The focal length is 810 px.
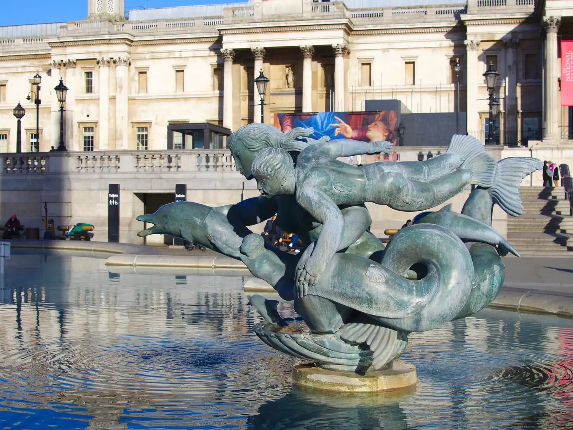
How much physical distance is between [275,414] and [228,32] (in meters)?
60.5

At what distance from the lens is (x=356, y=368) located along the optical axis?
6.54m

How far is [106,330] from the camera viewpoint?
9597 mm

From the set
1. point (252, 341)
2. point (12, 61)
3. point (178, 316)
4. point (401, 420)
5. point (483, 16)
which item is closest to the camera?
point (401, 420)

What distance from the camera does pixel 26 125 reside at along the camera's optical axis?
237 feet

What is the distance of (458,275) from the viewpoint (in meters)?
5.96

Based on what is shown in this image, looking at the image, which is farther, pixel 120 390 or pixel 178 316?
pixel 178 316

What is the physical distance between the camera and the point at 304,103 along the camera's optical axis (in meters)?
63.5

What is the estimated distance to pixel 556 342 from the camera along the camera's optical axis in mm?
8845

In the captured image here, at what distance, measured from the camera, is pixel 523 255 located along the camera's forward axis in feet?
78.1

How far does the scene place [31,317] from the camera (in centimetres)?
1053

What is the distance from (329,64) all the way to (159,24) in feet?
49.6

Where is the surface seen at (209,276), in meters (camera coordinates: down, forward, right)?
(1.21, 15.94, -1.52)

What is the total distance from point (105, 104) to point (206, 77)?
28.5 ft

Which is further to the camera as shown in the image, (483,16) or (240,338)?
(483,16)

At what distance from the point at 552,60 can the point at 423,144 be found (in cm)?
1212

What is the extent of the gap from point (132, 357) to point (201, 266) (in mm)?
9223

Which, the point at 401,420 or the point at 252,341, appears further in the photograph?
the point at 252,341

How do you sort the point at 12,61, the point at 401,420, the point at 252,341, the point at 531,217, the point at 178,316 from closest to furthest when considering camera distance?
1. the point at 401,420
2. the point at 252,341
3. the point at 178,316
4. the point at 531,217
5. the point at 12,61

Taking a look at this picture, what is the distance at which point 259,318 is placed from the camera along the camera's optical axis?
34.5 feet

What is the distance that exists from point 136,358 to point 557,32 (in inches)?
2080

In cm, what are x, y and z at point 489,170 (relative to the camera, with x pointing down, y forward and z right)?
(-36, 661, 165)

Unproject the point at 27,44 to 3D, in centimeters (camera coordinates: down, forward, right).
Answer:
(-1523, 7268, -2317)
